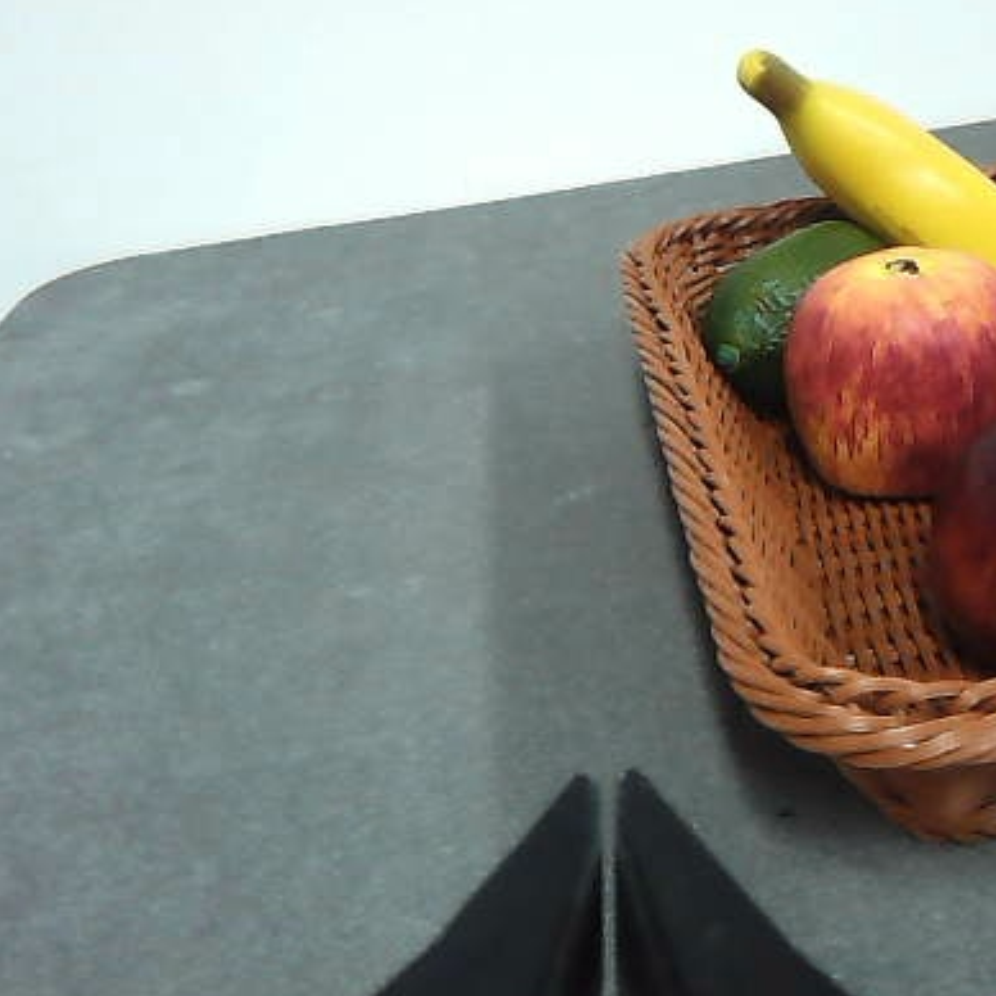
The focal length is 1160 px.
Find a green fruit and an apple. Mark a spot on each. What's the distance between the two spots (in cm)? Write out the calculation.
Green fruit: pixel (758, 293), depth ≈ 38.3 cm
Apple: pixel (907, 334), depth ≈ 31.8 cm
Offset in the image plane ≈ 4.0 cm
Depth offset = 38.3 − 31.8 = 6.5 cm
Straight-line distance = √(offset in the image plane² + depth offset²) = √(4.0² + 6.5²) = 7.6 cm
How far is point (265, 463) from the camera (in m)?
0.455
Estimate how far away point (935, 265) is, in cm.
33.2
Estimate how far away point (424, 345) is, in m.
0.536
